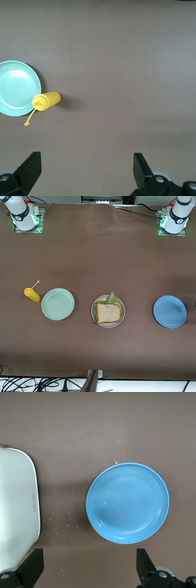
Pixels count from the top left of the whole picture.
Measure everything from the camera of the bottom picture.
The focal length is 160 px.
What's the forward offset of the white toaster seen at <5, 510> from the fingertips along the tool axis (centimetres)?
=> 6.8 cm
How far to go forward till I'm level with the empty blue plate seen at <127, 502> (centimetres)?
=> 23.0 cm
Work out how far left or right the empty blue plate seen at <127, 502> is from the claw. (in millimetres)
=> 77 mm right
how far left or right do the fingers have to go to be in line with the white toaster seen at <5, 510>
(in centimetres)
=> 13.0 cm left
